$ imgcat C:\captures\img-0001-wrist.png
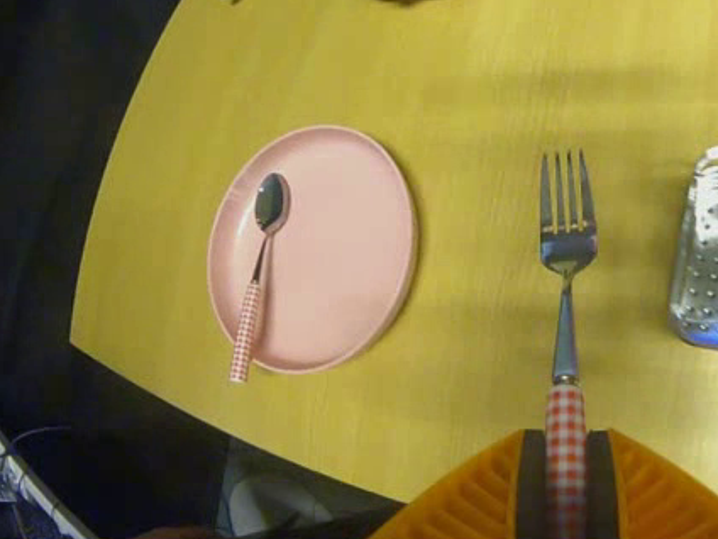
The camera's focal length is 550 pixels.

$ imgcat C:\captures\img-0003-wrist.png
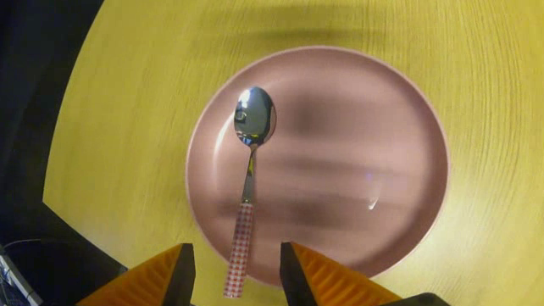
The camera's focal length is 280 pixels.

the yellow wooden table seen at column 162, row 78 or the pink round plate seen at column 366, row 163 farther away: yellow wooden table
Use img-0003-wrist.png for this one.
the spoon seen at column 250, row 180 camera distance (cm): 24
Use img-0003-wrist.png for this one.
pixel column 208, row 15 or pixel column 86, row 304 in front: pixel column 86, row 304
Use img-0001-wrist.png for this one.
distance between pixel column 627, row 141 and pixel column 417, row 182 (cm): 16
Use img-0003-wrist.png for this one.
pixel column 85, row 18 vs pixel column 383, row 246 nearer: pixel column 383, row 246
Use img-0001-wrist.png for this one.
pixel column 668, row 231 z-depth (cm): 30
